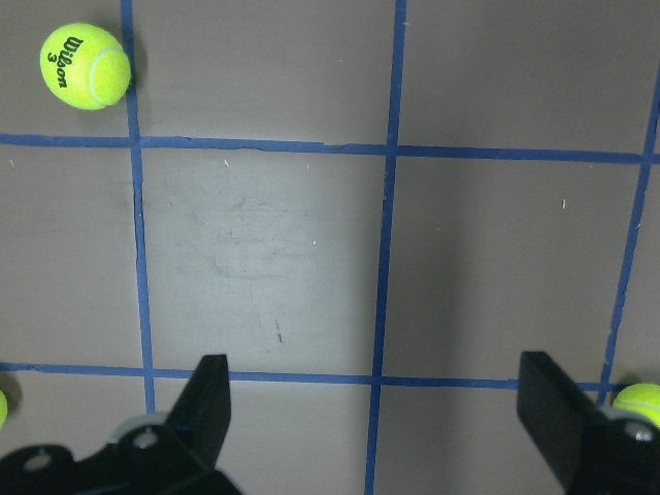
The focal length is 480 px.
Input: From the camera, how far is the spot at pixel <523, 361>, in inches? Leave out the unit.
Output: 5.5
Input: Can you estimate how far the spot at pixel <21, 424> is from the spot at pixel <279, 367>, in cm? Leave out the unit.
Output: 29.0
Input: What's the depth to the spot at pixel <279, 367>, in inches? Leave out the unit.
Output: 19.7
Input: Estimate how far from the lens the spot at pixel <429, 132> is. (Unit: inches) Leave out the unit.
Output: 17.4
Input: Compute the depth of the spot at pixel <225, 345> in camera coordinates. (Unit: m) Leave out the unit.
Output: 0.496
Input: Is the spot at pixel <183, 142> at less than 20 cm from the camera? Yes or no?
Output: No
